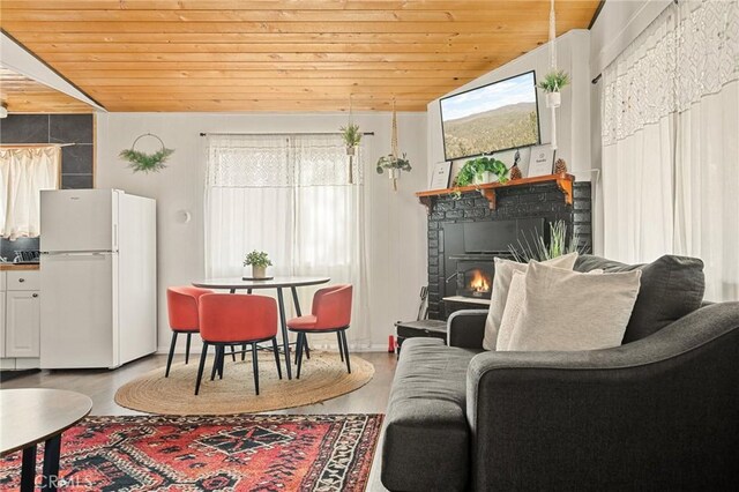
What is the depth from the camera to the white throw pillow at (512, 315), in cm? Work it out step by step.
Edges: (522, 271), (502, 351)
Physical size parallel to the image plane ≈ 35.2 cm
Size in the image = √((522 - 502)² + (351 - 271)²) = 82 px
Focal length ≈ 570 px
Distance = focal length × physical size / size in the image = 570 × 35.2 / 82 = 244.7 cm
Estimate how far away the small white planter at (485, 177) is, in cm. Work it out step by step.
Edges: (472, 181), (498, 177)
Physical size parallel to the image plane ≈ 21.5 cm
Size in the image = √((498 - 472)² + (181 - 177)²) = 26 px
Distance = focal length × physical size / size in the image = 570 × 21.5 / 26 = 471.3 cm
